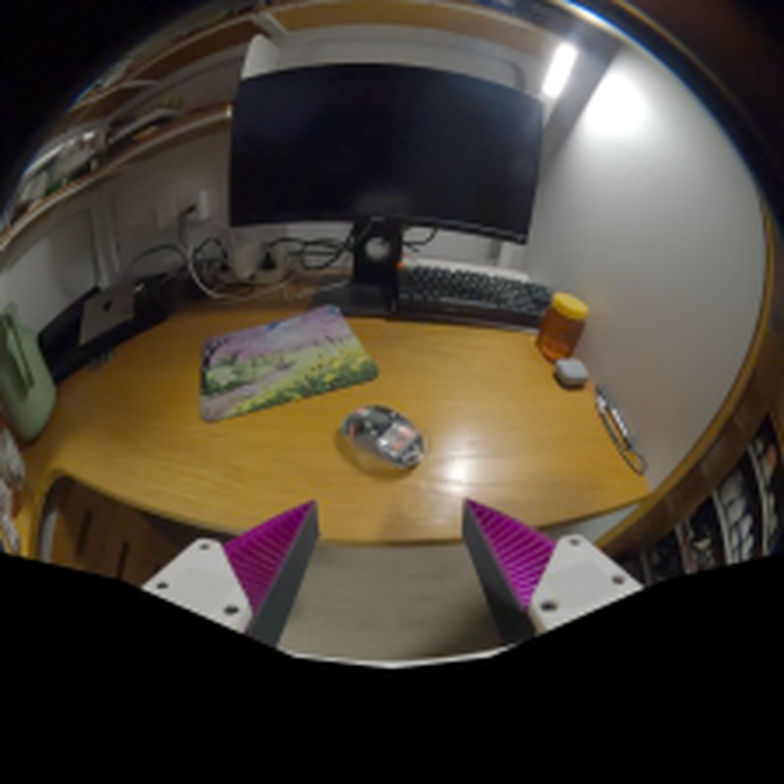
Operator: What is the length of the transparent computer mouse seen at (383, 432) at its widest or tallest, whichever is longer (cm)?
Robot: I'd say 8.7 cm.
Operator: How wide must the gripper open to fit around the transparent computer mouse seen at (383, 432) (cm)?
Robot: Maybe 5.6 cm.
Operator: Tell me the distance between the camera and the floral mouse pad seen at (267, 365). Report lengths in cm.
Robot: 44.1 cm, roughly.
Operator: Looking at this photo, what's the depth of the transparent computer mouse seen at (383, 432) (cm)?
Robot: Somewhere near 32.9 cm.
